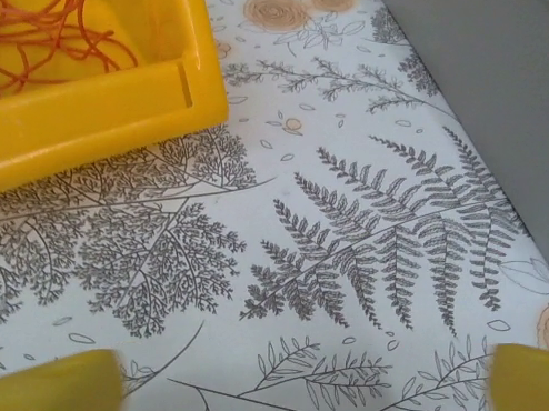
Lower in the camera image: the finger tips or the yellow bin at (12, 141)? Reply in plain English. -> In the camera image, the finger tips appear lower than the yellow bin at (12, 141).
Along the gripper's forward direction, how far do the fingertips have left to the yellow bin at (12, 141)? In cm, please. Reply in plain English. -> Roughly 6.9 cm ahead of the tips.
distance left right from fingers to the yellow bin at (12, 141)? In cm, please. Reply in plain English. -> It's 9.6 cm left.
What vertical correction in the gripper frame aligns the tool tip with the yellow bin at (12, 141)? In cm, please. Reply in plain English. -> Move the gripper 3.0 cm up.
